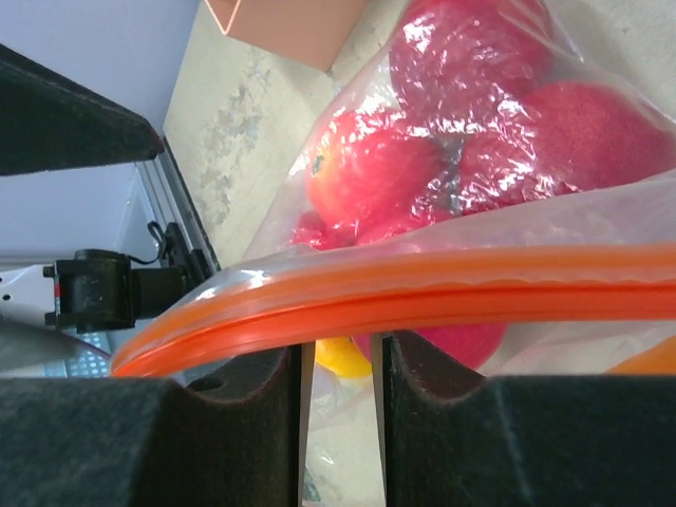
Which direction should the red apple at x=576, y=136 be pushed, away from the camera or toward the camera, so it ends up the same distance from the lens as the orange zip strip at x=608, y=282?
Toward the camera.
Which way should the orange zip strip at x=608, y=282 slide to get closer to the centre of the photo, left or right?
Left.
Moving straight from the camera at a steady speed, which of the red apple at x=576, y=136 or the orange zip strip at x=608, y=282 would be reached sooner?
The orange zip strip.
